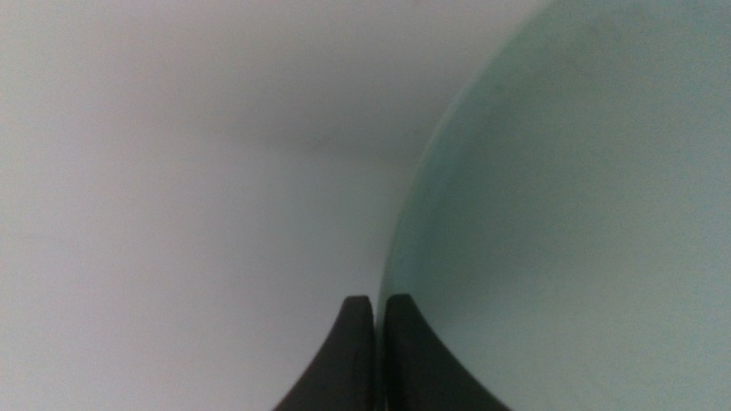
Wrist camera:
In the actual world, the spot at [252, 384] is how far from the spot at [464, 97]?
About 104 millimetres.

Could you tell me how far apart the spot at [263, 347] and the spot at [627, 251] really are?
About 110 millimetres.

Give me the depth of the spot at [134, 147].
About 143 millimetres.

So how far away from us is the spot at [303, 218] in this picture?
About 152 millimetres.

